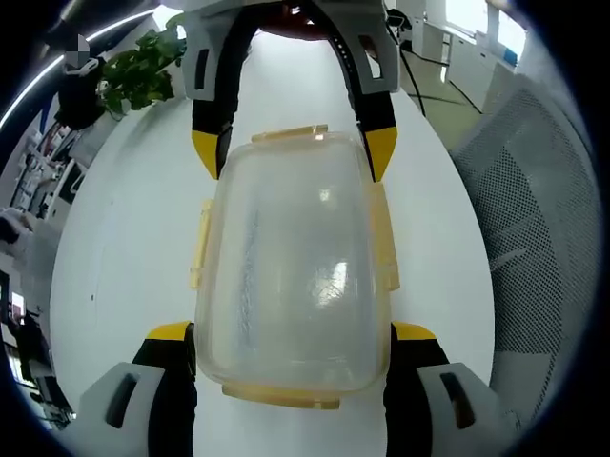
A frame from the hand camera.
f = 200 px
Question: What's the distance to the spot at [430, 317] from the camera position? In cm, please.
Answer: about 13.7 centimeters

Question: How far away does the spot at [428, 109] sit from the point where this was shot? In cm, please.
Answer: about 130.0 centimeters

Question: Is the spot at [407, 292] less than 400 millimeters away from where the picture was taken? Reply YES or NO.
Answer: YES

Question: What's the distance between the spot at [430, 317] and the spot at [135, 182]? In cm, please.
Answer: about 52.2 centimeters

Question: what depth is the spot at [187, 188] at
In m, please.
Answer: about 0.253 meters

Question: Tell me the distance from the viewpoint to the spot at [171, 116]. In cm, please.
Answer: about 40.7 centimeters

